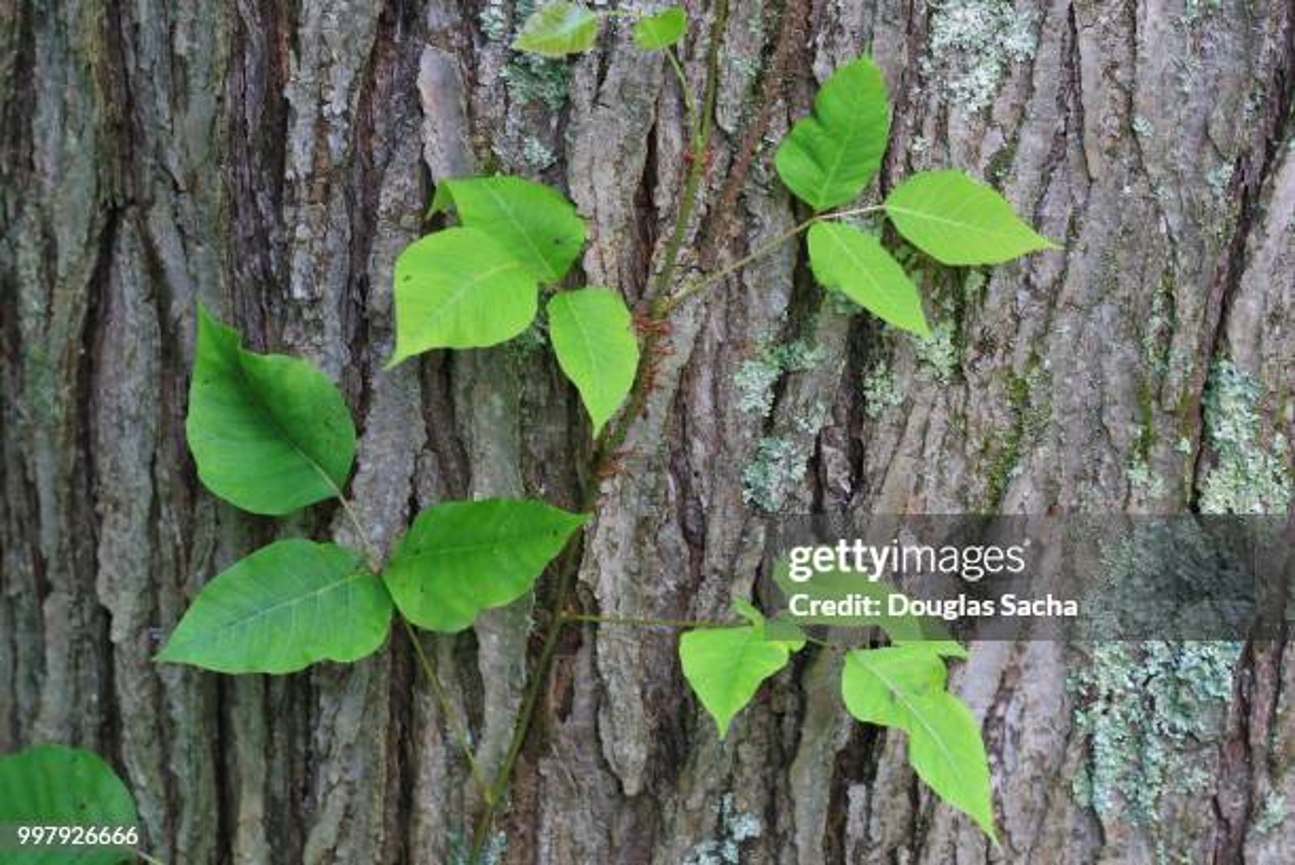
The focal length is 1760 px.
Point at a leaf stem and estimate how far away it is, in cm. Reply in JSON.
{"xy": [424, 656], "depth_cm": 62.5}
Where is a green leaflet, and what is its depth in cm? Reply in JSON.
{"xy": [284, 612], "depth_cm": 60.5}
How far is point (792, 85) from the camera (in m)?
0.617
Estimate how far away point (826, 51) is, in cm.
61.5
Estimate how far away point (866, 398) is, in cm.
62.9
